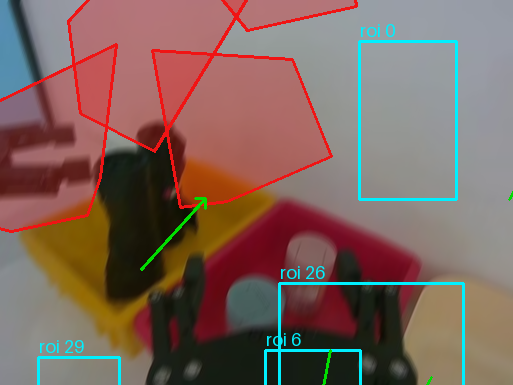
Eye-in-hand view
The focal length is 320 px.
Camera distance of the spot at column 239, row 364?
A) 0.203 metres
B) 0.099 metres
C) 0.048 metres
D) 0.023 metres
B
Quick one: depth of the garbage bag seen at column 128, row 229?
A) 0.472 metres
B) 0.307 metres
B
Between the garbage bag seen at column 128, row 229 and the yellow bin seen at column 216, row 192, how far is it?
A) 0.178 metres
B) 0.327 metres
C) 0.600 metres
A
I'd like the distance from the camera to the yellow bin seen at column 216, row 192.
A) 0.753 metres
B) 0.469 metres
B
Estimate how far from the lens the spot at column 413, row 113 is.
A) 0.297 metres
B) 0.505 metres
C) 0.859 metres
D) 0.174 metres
A
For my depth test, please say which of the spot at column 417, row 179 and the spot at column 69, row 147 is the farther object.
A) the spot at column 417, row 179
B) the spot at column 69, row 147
B
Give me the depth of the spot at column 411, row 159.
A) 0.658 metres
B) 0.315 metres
B
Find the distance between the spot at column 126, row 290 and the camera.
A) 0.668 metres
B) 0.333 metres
B
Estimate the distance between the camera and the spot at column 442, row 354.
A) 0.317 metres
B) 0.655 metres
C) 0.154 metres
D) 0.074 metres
A
